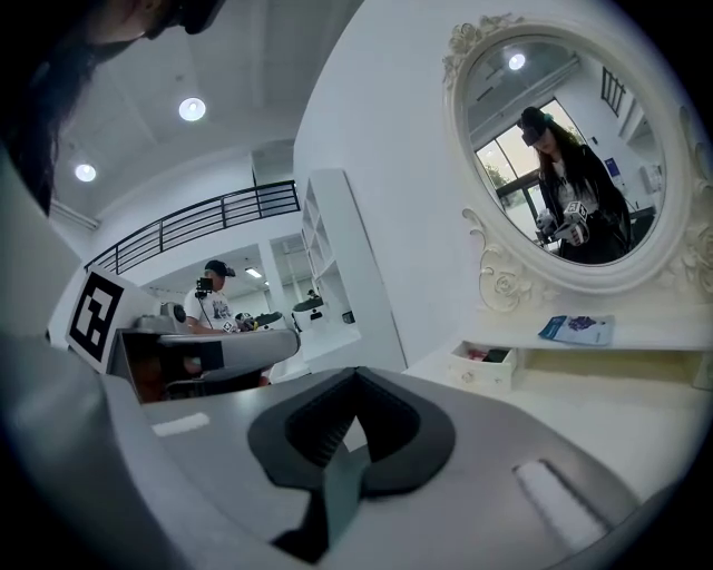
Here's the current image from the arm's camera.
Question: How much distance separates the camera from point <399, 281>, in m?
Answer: 0.908 m

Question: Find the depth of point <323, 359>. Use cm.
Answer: 90.6 cm

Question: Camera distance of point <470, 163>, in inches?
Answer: 13.0 in

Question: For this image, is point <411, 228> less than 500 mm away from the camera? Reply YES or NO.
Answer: NO

